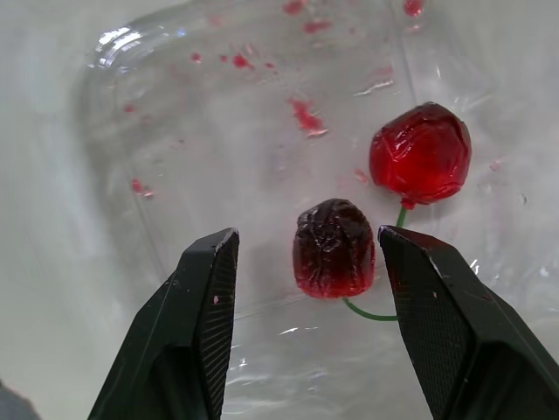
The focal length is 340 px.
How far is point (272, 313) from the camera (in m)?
0.123
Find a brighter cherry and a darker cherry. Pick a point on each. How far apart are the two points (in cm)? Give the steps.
Brighter cherry: at (419, 155), depth ≈ 10.0 cm
Darker cherry: at (336, 249), depth ≈ 9.8 cm
Offset in the image plane ≈ 3.7 cm
Depth offset = 10.0 - 9.8 = 0.2 cm
Straight-line distance = √(offset in the image plane² + depth offset²) = √(3.7² + 0.2²) = 3.7 cm
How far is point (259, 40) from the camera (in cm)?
11.6
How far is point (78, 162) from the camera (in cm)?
11.9
